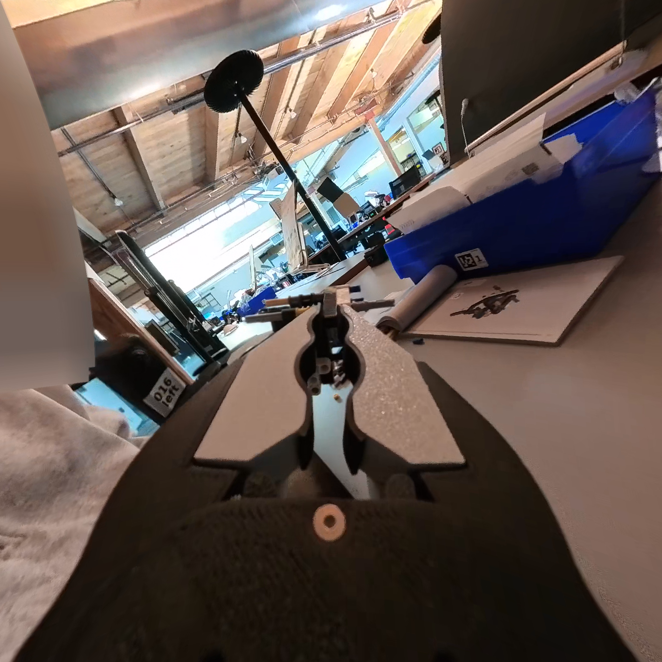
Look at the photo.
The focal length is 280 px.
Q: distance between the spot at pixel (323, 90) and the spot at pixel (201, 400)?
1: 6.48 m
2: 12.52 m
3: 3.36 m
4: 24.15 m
1
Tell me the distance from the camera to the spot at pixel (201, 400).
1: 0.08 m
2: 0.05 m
1
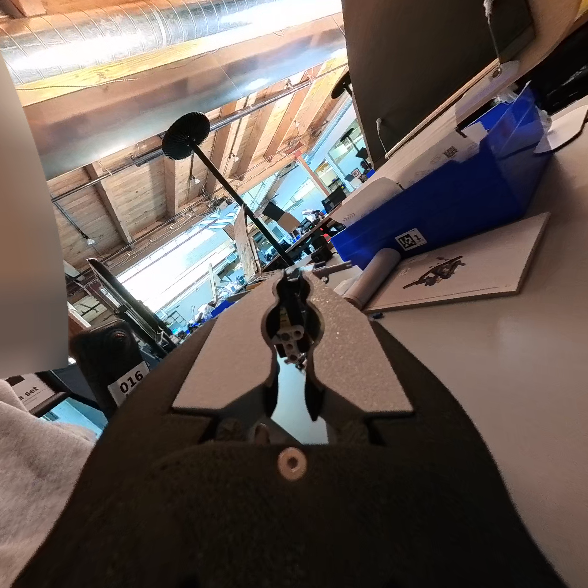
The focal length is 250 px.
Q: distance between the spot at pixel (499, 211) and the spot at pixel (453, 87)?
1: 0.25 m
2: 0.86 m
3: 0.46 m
1
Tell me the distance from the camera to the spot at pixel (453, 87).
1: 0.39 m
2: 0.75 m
1
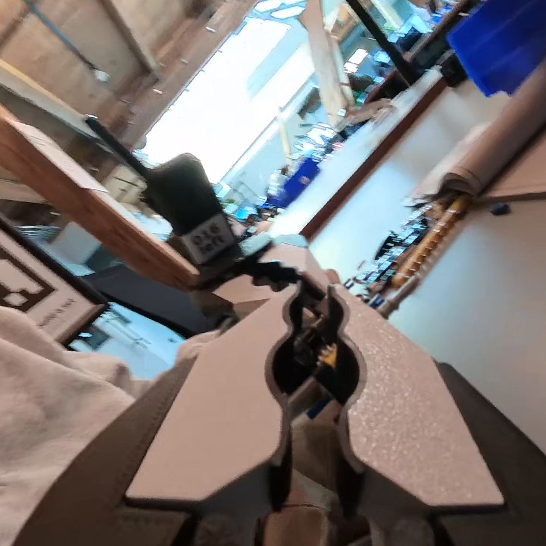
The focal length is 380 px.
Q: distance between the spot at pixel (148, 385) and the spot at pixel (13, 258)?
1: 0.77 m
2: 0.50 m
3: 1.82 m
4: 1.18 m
2
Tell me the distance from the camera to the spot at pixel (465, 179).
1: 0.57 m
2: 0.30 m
2
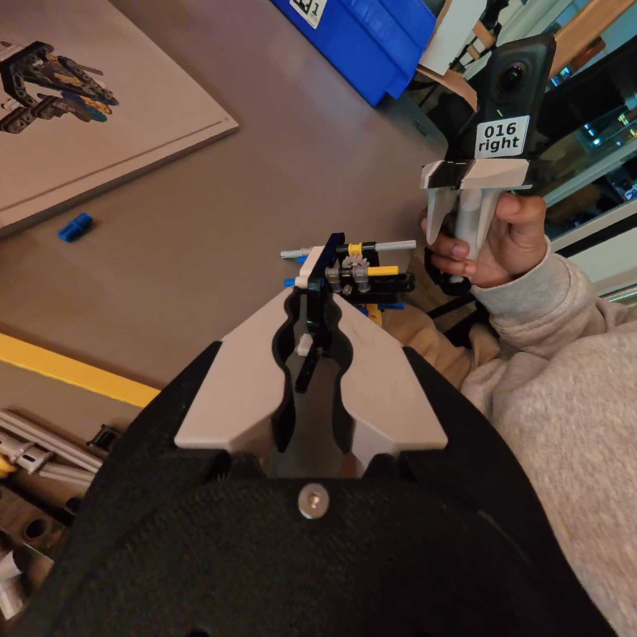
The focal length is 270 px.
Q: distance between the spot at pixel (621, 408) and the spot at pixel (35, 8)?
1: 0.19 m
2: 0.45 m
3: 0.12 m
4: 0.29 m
2
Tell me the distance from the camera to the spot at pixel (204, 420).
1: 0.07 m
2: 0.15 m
1
